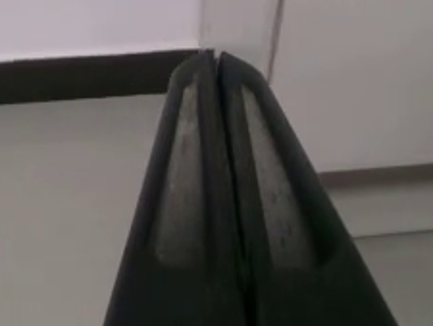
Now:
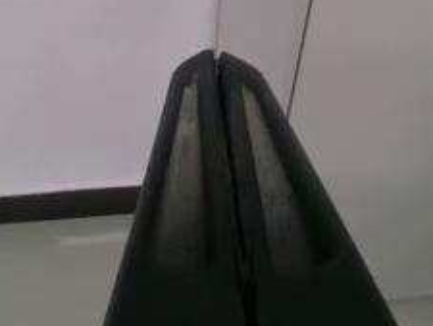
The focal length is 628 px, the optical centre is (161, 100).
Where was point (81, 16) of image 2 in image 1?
out of view
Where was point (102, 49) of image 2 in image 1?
out of view
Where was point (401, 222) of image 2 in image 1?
out of view
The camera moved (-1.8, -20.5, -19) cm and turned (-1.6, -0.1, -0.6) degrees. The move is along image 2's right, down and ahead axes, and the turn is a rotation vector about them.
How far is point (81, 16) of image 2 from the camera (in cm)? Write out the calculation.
Same point in image 1: out of view, so can't triangulate
Estimated depth: about 73.9 cm
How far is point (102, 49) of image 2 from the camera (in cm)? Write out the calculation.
Same point in image 1: out of view, so can't triangulate
Estimated depth: about 77.5 cm
